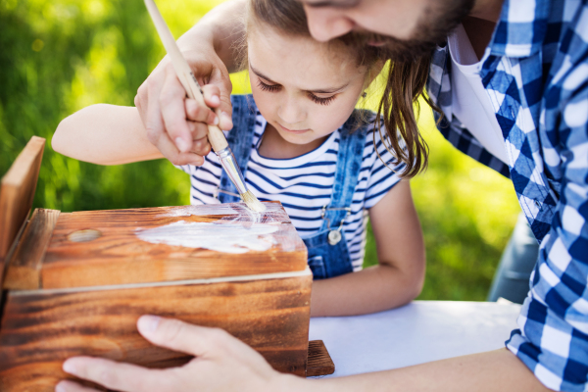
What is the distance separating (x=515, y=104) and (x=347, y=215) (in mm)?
379

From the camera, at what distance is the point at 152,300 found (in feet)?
1.63

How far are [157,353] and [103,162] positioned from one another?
1.70 feet

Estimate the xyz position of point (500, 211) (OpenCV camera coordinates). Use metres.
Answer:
(0.92, 0.07, 2.02)

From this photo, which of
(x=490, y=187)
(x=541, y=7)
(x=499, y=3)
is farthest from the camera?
(x=490, y=187)

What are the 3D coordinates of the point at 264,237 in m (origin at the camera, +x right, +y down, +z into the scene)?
(-0.04, 0.05, 0.56)

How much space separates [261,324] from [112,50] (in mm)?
2063

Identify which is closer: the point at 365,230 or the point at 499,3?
the point at 499,3

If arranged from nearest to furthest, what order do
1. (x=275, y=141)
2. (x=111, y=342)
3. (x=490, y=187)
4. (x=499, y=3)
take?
1. (x=111, y=342)
2. (x=499, y=3)
3. (x=275, y=141)
4. (x=490, y=187)

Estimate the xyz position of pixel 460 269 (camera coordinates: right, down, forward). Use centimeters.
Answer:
(66, 29, 181)

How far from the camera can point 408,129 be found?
85cm

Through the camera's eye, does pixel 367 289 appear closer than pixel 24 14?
Yes

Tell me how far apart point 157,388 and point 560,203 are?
0.52 metres

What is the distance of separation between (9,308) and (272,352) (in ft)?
0.97

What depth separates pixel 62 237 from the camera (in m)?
0.51

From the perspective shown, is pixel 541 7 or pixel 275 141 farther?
pixel 275 141

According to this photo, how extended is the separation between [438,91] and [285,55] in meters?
0.35

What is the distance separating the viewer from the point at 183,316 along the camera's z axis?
0.52 metres

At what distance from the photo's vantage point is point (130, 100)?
6.59ft

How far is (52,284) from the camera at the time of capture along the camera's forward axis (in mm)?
458

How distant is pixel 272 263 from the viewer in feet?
1.70

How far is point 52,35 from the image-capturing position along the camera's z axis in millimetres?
2211

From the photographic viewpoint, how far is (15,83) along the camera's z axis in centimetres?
195
